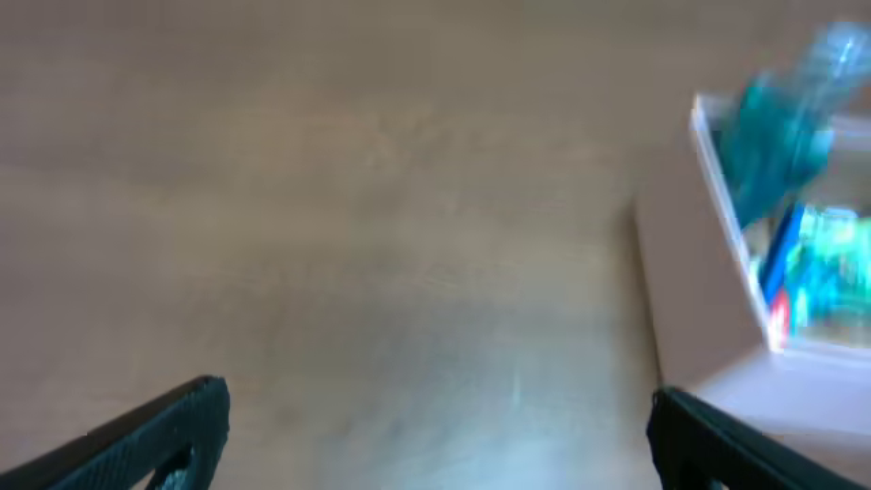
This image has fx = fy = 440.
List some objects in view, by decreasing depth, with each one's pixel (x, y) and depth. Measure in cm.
- blue green package: [826, 286]; 31.1 cm
- white box: [709, 316]; 25.0 cm

